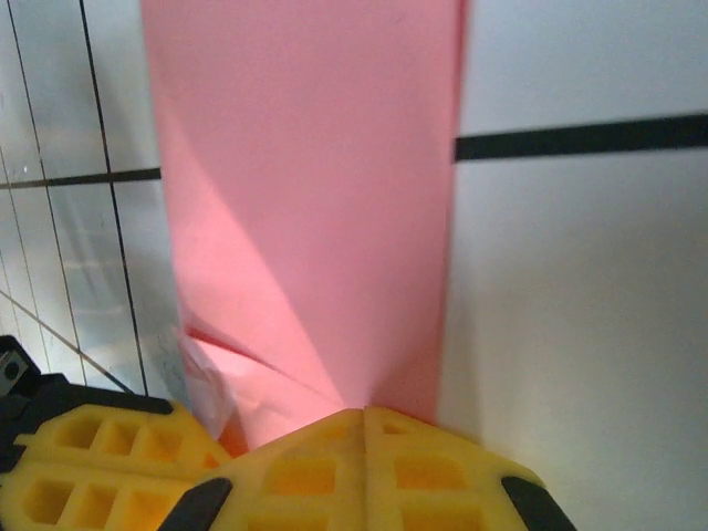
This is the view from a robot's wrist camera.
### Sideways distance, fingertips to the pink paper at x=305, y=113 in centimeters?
1.2 cm to the left

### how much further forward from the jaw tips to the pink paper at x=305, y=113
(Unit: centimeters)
about 2.7 cm

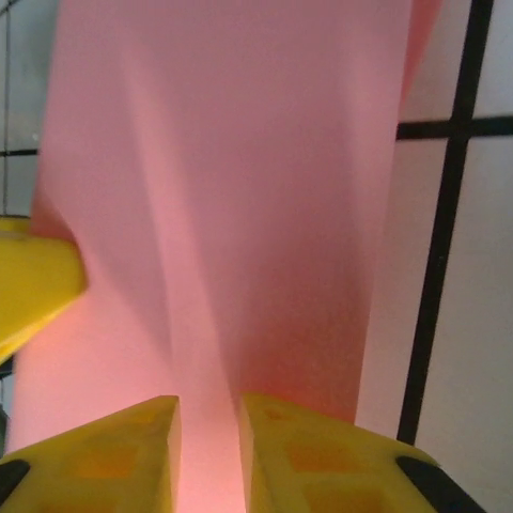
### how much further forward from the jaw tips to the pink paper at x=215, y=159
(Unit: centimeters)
about 3.4 cm

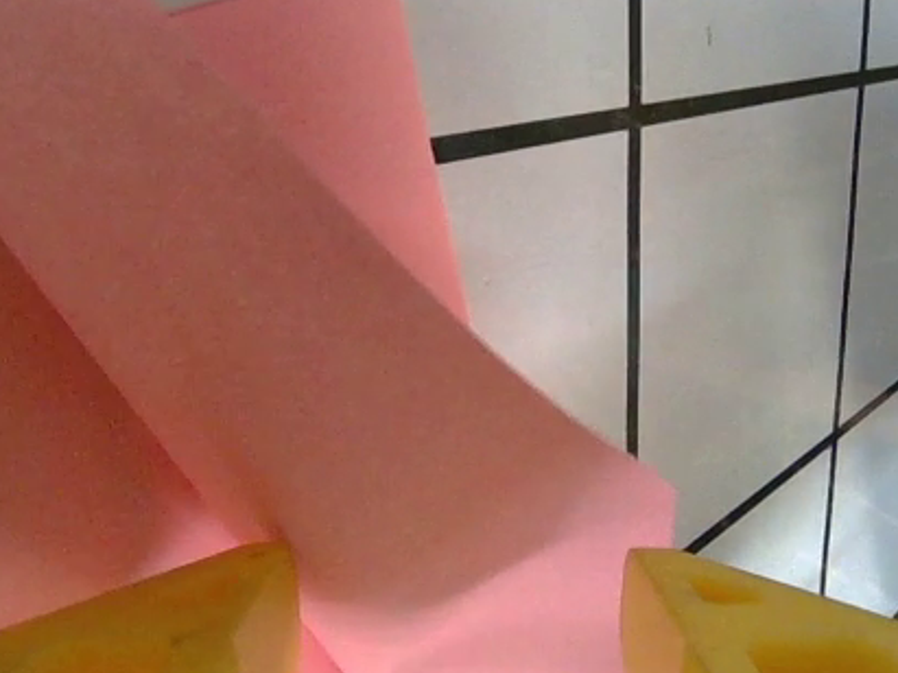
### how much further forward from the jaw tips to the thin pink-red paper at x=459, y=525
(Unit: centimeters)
about 0.7 cm

